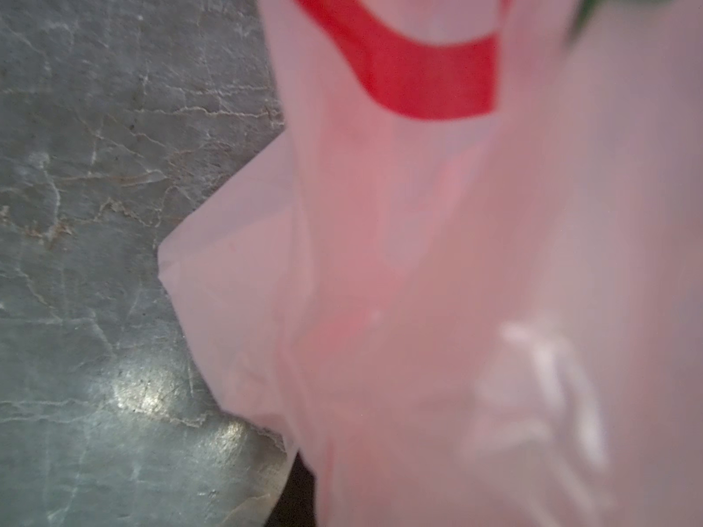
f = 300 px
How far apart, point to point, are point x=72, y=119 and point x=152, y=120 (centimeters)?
2.4cm
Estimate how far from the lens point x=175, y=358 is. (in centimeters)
10.7cm
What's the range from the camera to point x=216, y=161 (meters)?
0.108m
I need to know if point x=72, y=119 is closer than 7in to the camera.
yep
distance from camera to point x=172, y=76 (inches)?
4.0in
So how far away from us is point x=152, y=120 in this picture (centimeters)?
10.0cm
